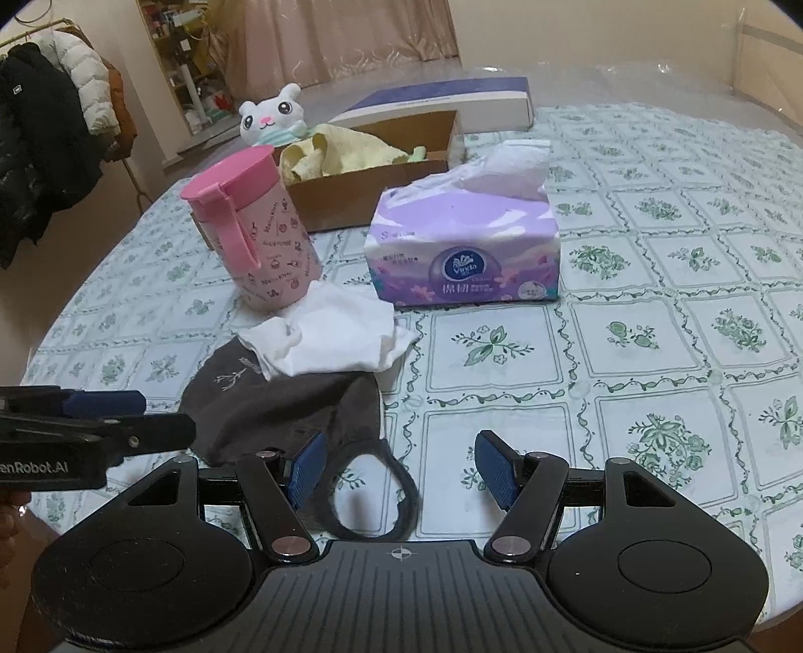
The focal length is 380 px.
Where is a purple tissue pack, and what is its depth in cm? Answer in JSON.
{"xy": [450, 245], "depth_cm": 24.2}
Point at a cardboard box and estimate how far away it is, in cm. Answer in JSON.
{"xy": [489, 103], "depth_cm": 49.6}
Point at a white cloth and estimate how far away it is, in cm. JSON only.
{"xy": [339, 327], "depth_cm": 26.5}
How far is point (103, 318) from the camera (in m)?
0.43
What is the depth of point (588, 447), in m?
0.18
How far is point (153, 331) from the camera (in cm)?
36.6
